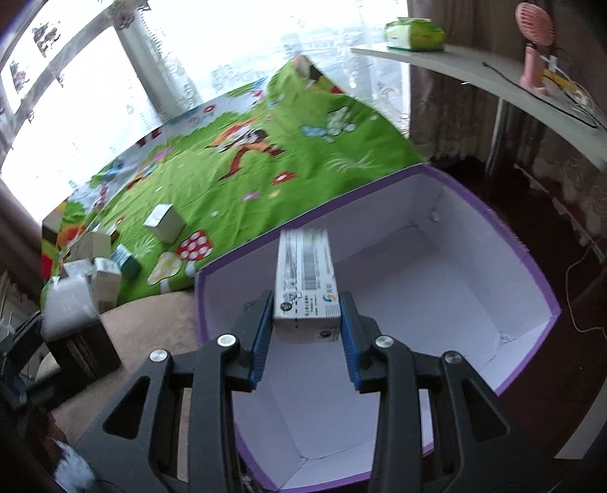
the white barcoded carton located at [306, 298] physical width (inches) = 1.2
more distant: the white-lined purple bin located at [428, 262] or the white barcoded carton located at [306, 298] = white-lined purple bin
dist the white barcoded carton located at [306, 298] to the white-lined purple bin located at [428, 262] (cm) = 25.3
